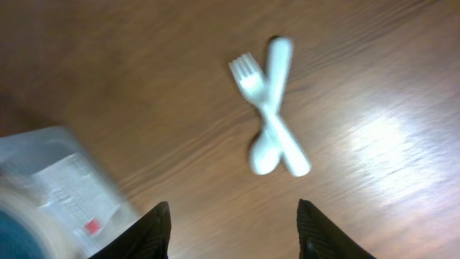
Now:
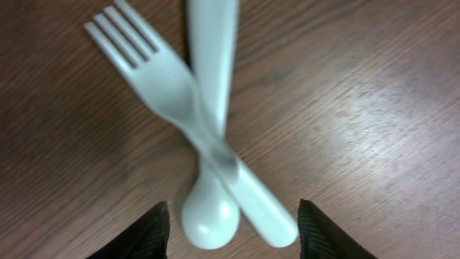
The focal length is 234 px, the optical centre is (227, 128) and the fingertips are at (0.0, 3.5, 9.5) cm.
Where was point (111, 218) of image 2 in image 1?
[215, 150]
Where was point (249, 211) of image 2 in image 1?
[284, 154]
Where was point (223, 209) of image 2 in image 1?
[271, 151]
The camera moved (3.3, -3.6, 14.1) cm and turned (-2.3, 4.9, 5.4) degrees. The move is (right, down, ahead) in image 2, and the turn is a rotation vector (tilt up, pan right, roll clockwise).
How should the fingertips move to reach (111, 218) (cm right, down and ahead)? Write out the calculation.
In image 1: (215, 150)
Lens distortion: small
Without the rotation = (215, 150) rotated by (2.3, -4.9, -5.4) degrees = (197, 143)
Disparity in x = 197 - 111 = 86 px
Pixels from centre = 197 - 227 = -30 px
Depth = (focal length * move right - pixels from centre * move ahead) / disparity = (234 * 3.3 - (-30) * 14.1) / 86 = (772.2 - (-423)) / 86 = 1195.2 / 86 = 13.9 cm
Right of the camera: about -7.0 cm
Down from the camera: about 5.4 cm
Offset = (right, down, depth) - fingertips = (-7.0, 5.4, 13.9) - (0.0, 3.5, 9.5) = (-7.0, 1.9, 4.4) cm
Is that point where the fingertips would close? no
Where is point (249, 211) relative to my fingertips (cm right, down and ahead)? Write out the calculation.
In image 1: (284, 154)
Lens distortion: small
Without the rotation = (284, 154) rotated by (2.3, -4.9, -5.4) degrees = (265, 140)
Disparity in y = 140 - 211 = -71 px
Pixels from centre = 140 - 128 = 12 px
Depth = (focal length * move down - pixels from centre * move ahead) / disparity = (234 * (-3.6) - 12 * 14.1) / (-71) = (-842.4 - 169.2) / (-71) = -1011.6 / (-71) = 14.2 cm
Right of the camera = (x - centre x) * depth / focal length = (249 - 227) * 14.2 / 234 = 1.3 cm
Down from the camera = (y - centre y) * depth / focal length = (211 - 128) * 14.2 / 234 = 5.0 cm
Offset = (right, down, depth) - fingertips = (1.3, 5.0, 14.2) - (0.0, 3.5, 9.5) = (1.3, 1.5, 4.7) cm
Is that point where the fingertips would close? no
